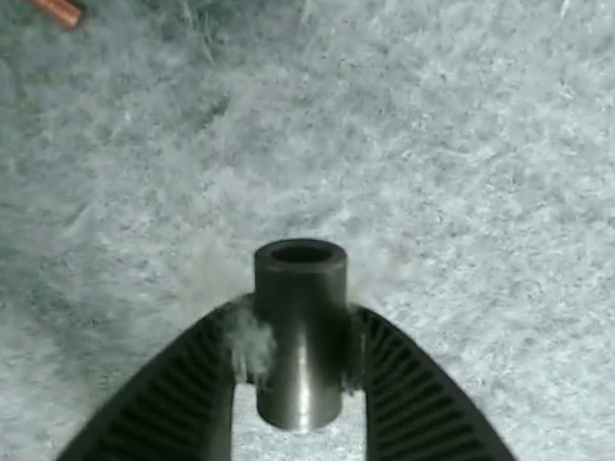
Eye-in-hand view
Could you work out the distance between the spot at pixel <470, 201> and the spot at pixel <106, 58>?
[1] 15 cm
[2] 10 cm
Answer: [1]
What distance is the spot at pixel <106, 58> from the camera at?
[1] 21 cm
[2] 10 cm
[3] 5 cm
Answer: [1]
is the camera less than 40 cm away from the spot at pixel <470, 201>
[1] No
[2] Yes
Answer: [2]
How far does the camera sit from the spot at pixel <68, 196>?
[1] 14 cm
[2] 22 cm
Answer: [2]
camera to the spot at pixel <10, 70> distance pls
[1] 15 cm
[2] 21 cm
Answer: [2]
